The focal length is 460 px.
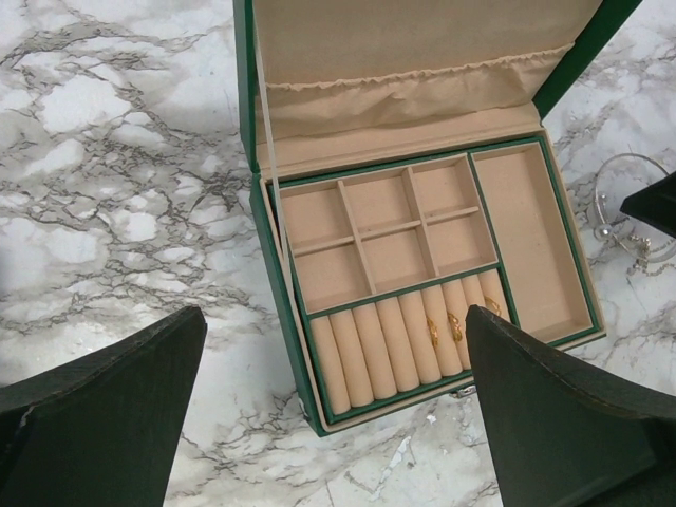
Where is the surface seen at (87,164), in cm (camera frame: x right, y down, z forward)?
(-17.8, -6.3, 33.0)

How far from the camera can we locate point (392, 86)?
0.909 ft

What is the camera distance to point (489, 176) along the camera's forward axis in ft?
1.154

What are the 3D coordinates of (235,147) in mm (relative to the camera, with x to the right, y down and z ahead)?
(-79, -81, 355)

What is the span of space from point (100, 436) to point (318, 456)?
27.2cm

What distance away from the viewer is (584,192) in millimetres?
420

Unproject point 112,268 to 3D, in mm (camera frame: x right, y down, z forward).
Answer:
(-157, 11, 323)

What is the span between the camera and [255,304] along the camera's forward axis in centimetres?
34.0

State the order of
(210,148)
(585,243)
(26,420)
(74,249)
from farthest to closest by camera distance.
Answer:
(585,243)
(210,148)
(74,249)
(26,420)

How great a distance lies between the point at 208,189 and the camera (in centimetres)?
34.6

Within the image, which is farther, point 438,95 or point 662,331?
point 662,331

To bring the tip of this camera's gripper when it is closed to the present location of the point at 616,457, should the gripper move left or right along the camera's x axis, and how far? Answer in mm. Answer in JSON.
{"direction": "right", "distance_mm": 41}

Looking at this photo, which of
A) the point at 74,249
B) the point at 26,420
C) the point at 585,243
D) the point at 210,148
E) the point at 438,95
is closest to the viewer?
the point at 26,420

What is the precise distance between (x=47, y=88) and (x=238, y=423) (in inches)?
10.81

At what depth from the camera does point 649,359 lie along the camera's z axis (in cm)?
40.9

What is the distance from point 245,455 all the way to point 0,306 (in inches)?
7.50

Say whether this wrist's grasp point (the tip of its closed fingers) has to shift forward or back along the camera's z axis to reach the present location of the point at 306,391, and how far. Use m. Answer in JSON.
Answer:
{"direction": "forward", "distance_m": 0.135}

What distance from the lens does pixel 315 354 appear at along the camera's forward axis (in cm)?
28.7

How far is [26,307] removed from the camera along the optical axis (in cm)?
30.8

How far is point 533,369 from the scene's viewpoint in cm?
9.2

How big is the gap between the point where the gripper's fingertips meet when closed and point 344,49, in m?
0.162

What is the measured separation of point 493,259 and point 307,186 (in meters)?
0.142

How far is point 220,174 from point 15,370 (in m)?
0.187

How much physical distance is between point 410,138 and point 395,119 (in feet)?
0.065

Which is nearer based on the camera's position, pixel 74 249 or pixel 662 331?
pixel 74 249

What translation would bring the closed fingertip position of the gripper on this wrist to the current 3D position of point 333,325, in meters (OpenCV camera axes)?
(-0.002, 0.026, 0.146)

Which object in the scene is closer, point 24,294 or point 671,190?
point 24,294
